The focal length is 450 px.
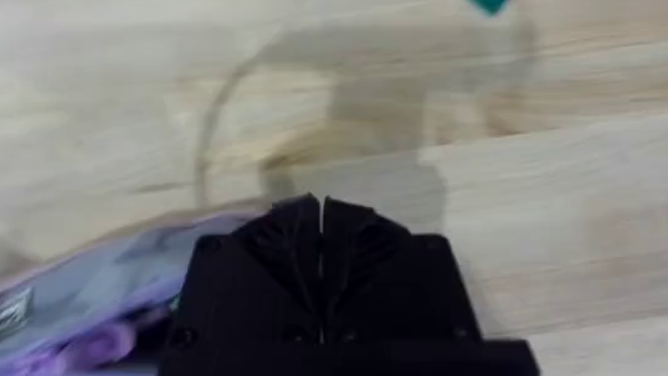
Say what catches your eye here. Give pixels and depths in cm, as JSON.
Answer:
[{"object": "bag", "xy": [77, 313], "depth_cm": 21.2}]

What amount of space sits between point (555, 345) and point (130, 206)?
0.984 feet

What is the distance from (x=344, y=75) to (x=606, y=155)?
0.584 ft

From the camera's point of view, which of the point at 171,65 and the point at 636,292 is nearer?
the point at 171,65

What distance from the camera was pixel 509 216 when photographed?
0.30m

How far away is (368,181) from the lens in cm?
29.7

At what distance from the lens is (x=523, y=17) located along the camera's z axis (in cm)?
28.6

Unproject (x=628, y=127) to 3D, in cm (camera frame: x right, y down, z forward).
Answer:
(19.0, -3.9, 29.9)

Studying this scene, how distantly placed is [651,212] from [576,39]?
0.411 ft

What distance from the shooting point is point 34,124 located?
282 millimetres

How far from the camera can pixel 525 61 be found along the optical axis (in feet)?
0.95

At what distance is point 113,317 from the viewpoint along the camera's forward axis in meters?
0.21

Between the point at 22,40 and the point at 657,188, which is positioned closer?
the point at 22,40

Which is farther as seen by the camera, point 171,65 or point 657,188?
point 657,188

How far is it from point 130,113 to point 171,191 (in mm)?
56

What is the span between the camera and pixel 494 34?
28.7 centimetres

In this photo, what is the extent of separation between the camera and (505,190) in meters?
0.30

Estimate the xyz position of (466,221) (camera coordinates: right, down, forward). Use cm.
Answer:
(8.7, 2.2, 30.3)
